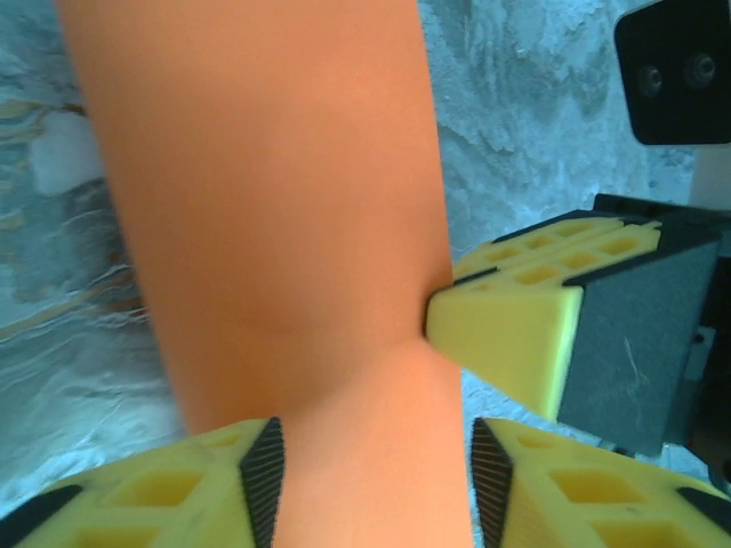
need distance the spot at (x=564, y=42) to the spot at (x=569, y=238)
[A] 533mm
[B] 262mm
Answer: B
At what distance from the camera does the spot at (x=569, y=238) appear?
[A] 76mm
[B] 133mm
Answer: B
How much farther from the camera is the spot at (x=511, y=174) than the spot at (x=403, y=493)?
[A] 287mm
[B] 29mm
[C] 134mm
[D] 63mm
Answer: C
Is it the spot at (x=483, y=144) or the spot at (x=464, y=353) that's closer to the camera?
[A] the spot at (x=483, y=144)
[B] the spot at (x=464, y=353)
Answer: B
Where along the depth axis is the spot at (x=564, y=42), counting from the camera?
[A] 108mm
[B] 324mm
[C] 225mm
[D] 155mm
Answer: B
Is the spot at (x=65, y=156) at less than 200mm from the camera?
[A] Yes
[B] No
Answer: A
